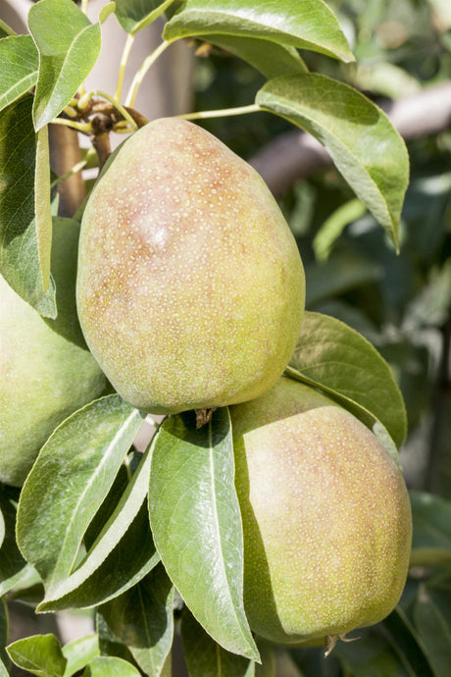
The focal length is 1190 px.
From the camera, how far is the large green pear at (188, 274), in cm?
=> 36.6 centimetres
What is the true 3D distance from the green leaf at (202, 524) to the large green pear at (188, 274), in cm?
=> 8.0 centimetres
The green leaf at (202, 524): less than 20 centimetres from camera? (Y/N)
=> N
